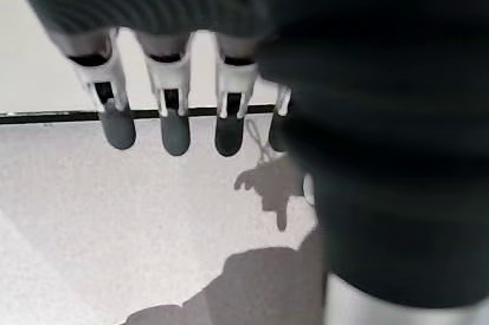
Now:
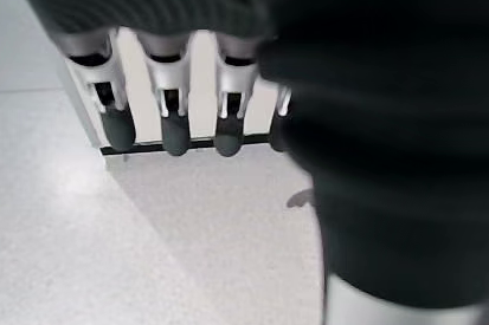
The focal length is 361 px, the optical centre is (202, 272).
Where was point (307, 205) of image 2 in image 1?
[151, 180]
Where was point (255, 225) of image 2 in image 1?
[102, 199]
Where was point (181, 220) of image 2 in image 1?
[26, 195]
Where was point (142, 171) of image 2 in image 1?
out of view
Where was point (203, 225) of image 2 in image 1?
[49, 200]
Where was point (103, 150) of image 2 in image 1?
out of view
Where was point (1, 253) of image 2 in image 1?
out of view
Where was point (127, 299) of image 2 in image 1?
out of view
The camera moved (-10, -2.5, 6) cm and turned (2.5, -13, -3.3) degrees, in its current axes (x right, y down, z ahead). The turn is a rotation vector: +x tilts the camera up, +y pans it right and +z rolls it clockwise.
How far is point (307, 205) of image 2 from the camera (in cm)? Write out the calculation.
Match in image 1: (151, 180)
Lens distortion: small
Corrected for the turn = (151, 180) rotated by (-2.5, 13, 3.3) degrees = (238, 197)
Parallax in x = 238 − 307 = -69 px
Pixels from centre = 238 − 202 = 36 px
Depth = (focal length × move right − pixels from centre × move ahead) ÷ parallax = (361 × (-10) − 36 × 6) ÷ (-69) = (-3610 − 216) ÷ (-69) = -3826 ÷ (-69) = 55.4 cm
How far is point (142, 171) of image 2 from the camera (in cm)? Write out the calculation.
Match in image 1: out of view, so can't triangulate
Depth ≈ 59.2 cm
